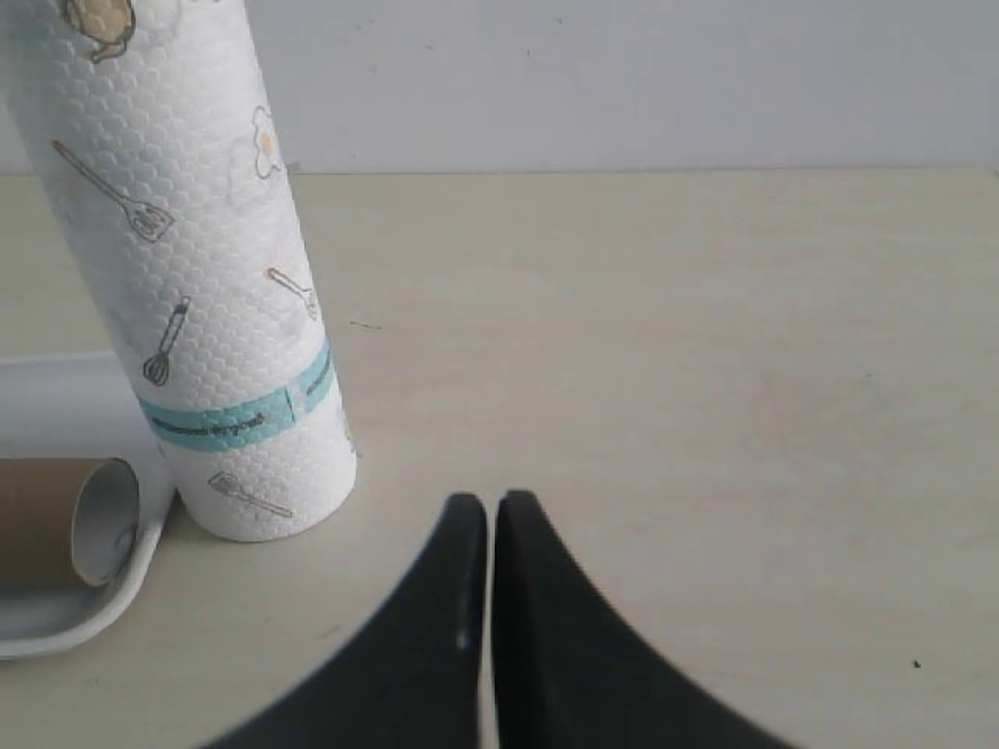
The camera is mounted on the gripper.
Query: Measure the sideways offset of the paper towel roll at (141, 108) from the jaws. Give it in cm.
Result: left: 10.4 centimeters
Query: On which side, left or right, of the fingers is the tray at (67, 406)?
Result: left
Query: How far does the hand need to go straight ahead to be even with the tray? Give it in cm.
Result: around 28.6 centimeters
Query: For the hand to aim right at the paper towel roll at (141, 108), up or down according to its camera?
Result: up
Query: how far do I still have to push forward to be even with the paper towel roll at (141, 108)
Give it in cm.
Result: around 14.1 centimeters
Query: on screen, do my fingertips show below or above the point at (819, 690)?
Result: above
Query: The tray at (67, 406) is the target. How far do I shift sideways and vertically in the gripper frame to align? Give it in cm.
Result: left: 23.1 centimeters / down: 10.9 centimeters
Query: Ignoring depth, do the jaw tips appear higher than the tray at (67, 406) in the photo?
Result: no
